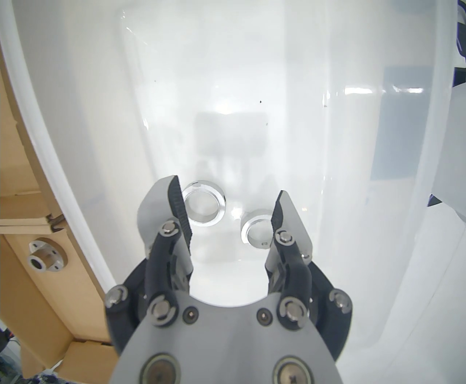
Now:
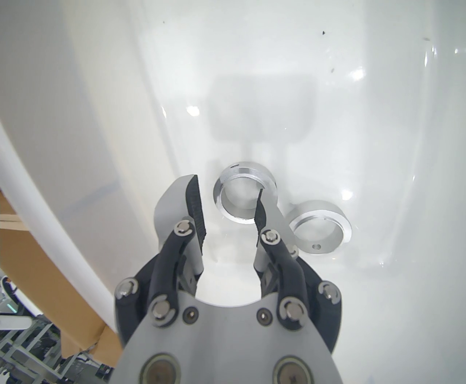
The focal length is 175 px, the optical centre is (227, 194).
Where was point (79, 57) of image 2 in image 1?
[79, 90]
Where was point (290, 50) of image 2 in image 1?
[241, 106]
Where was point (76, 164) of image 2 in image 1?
[71, 176]
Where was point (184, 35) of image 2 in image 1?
[167, 87]
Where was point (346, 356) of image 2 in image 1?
hidden
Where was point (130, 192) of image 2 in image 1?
[112, 201]
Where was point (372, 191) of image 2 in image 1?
[300, 201]
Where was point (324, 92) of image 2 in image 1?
[263, 133]
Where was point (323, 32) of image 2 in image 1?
[261, 96]
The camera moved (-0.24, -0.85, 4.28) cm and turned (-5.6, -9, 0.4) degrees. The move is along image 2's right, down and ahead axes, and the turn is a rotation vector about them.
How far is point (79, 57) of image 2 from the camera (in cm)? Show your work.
Match in image 1: (79, 90)
Lens distortion: too large to triangulate
Depth by eye ≈ 12.1 cm
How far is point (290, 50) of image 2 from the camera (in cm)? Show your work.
Match in image 1: (241, 106)
Lens distortion: too large to triangulate
Depth by eye ≈ 9.8 cm
